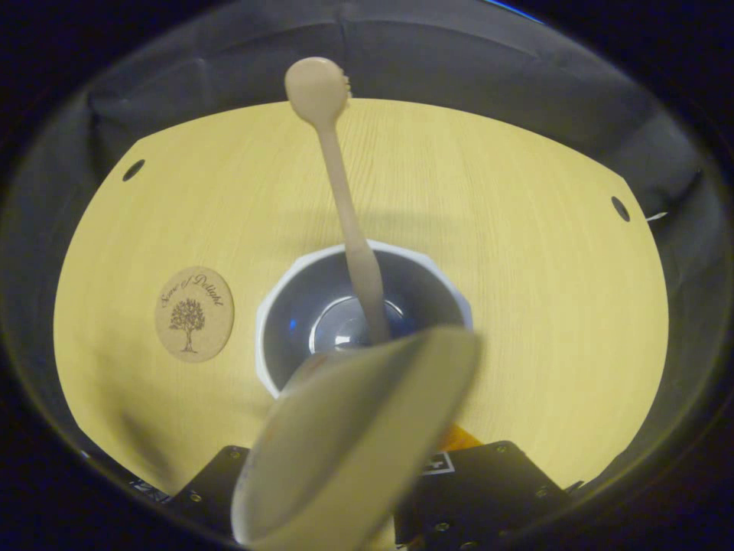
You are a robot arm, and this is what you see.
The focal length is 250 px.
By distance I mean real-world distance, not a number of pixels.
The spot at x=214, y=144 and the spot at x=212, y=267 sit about 8.9 in from each other.
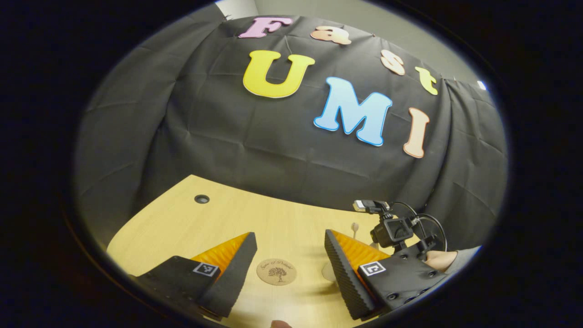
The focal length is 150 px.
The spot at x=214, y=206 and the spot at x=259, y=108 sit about 21.7 in from each other.
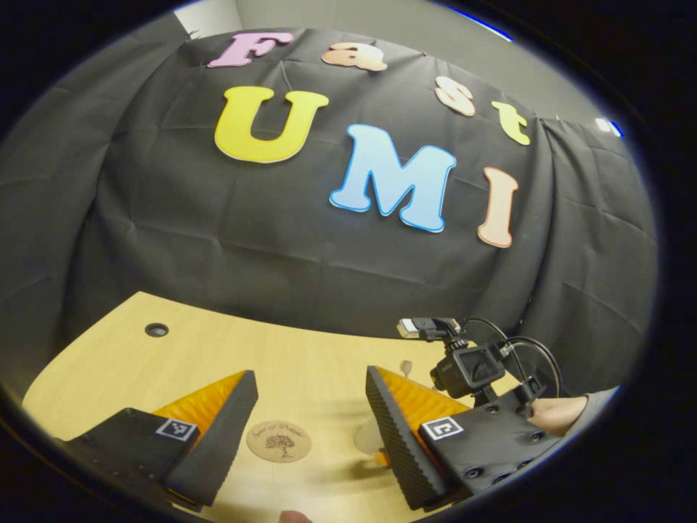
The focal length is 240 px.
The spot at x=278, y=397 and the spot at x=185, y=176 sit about 30.0 in from each other.
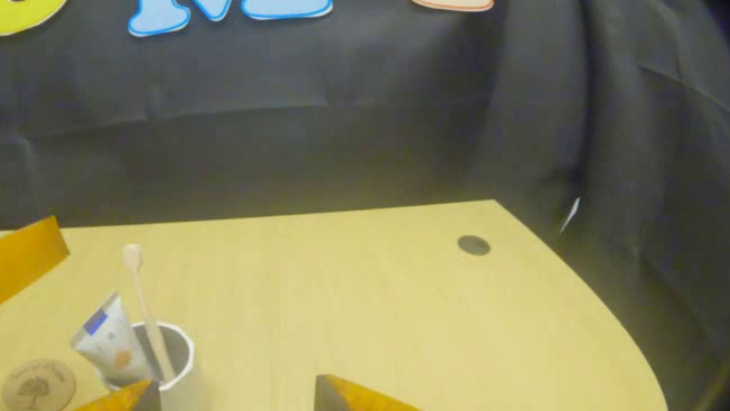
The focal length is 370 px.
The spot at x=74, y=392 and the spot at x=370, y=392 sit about 12.3 in from each other.
